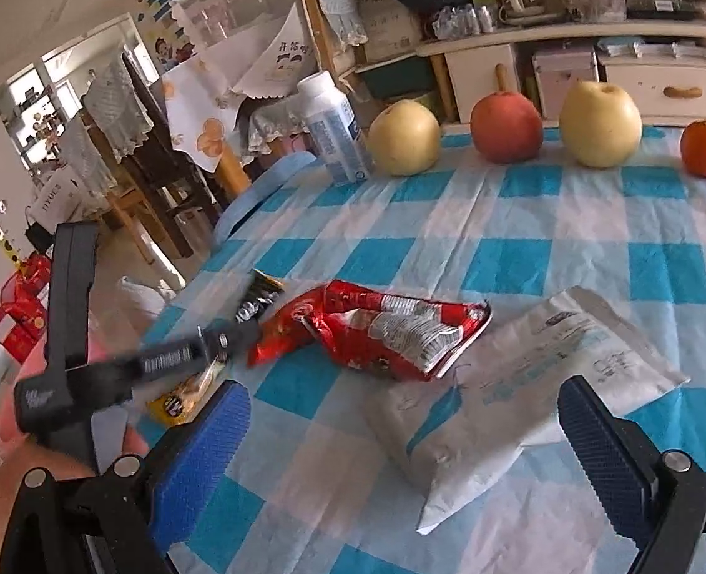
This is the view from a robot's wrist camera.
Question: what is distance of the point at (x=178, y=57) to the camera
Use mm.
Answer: 2079 mm or so.

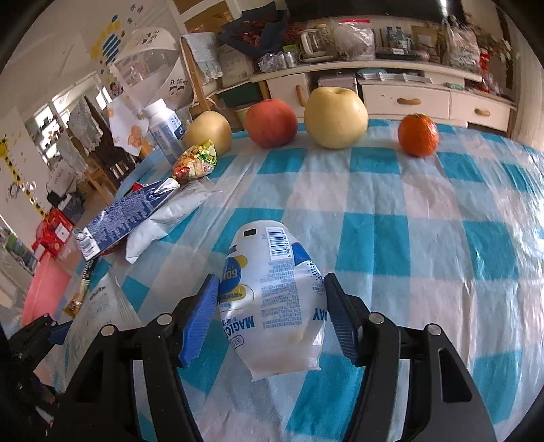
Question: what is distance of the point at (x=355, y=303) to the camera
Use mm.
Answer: 87 mm or so.

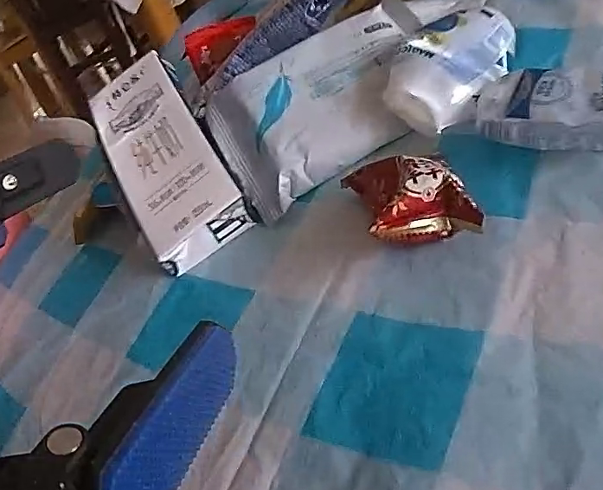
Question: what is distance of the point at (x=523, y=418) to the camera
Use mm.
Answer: 156 mm or so.

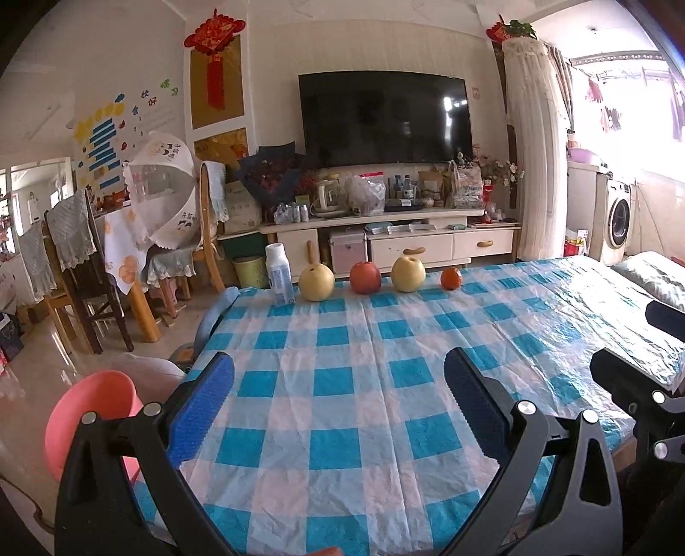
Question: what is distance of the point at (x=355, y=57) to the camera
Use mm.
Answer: 1342 mm or so.

